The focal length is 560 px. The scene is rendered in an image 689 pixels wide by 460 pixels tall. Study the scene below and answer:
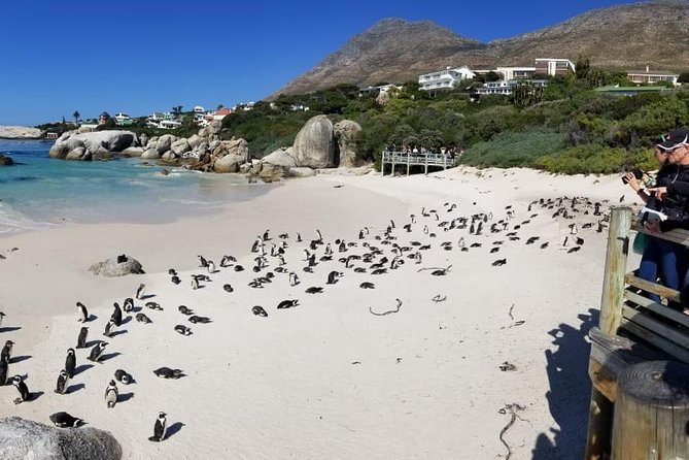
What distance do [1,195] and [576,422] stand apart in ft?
110

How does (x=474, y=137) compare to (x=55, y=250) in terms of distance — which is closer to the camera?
(x=55, y=250)

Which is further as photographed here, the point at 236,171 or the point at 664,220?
the point at 236,171

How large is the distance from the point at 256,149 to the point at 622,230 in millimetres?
60239

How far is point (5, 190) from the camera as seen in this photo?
33.9 m

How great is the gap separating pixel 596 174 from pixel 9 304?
2301cm

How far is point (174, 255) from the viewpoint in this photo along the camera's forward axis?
16.5m

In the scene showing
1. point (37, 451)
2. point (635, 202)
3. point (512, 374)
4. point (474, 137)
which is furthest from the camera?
point (474, 137)

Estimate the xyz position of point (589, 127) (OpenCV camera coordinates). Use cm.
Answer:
(1422, -594, 3225)

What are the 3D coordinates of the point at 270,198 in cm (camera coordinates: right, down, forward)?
(-411, -174, 3080)

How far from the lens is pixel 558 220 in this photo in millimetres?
17266

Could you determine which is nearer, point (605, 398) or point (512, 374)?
point (605, 398)

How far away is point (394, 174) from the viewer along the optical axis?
132 ft

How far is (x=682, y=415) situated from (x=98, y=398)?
7.13 meters

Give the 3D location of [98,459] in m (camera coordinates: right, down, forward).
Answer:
(-2.66, 2.48, 6.01)

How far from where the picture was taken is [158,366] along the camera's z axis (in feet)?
28.5

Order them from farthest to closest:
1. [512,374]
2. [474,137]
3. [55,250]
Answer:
[474,137] → [55,250] → [512,374]

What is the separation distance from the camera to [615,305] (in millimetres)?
4809

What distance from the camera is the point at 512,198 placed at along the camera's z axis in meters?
25.1

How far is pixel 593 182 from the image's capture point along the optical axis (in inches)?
954

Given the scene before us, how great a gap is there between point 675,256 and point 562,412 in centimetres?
259

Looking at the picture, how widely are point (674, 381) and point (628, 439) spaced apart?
419 millimetres

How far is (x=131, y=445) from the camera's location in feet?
21.5
